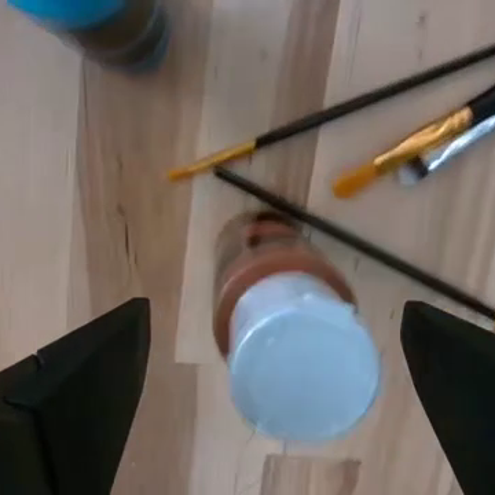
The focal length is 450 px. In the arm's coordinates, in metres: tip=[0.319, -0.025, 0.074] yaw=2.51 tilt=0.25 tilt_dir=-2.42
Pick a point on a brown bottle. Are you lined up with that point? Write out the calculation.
Brown bottle: at (289, 330)
Spot straight below the gripper: (279, 328)
Gap right in the picture ≈ -0.003 m
Gap up in the picture ≈ 0.008 m
Picture right, in the arm's axes = (cos(yaw), sin(yaw)) = (cos(2.51), sin(2.51)) = (-0.807, 0.590)
Picture up, in the arm's axes = (-sin(yaw), cos(yaw)) = (-0.590, -0.807)
Move = gap right × picture right + gap up × picture up = -0.003 × (-0.807, 0.590) + 0.008 × (-0.590, -0.807) = (-0.002, -0.008) m
Goal = tip + move = (0.319, -0.025) + (-0.002, -0.008) = (0.317, -0.033) m
Length of the move = √((-0.002)² + (-0.008)²) = 0.008 m
Lined up (within 0.02 m)? 0.008 < 0.02, so yes
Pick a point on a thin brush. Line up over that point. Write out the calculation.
Thin brush: at (376, 253)
Spot straight below the gripper: (279, 328)
Gap right in the picture ≈ 0.048 m
Gap up in the picture ≈ 0.011 m
Picture right, in the arm's axes = (cos(yaw), sin(yaw)) = (cos(2.51), sin(2.51)) = (-0.807, 0.590)
Picture up, in the arm's axes = (-sin(yaw), cos(yaw)) = (-0.590, -0.807)
Move = gap right × picture right + gap up × picture up = 0.048 × (-0.807, 0.590) + 0.011 × (-0.590, -0.807) = (-0.045, 0.019) m
Goal = tip + move = (0.319, -0.025) + (-0.045, 0.019) = (0.274, -0.006) m
Length of the move = √((-0.045)² + 0.019²) = 0.049 m
Already lined up (within 0.02 m)? 0.049 ≥ 0.02, so no
